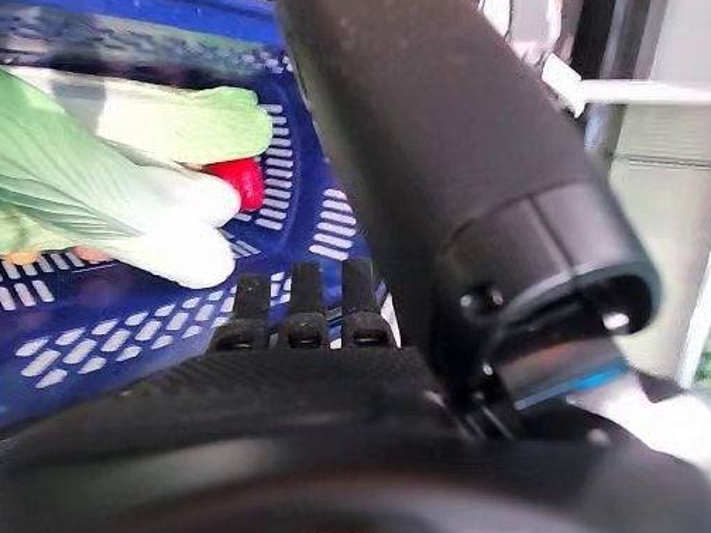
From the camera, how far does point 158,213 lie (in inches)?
14.93

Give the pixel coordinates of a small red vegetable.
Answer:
(240, 179)

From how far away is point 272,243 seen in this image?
0.543 m

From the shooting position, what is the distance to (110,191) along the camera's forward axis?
0.339 metres

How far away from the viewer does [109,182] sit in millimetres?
337

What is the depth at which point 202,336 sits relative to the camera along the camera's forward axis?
357 mm

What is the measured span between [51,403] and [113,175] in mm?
175

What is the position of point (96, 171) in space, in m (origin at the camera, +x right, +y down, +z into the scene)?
(-0.203, -0.075, 0.327)

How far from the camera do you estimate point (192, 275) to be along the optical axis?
413 mm

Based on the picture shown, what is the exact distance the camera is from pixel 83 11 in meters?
0.236

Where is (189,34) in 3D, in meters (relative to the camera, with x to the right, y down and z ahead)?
(-0.117, -0.165, 0.288)

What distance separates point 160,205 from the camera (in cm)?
38.2
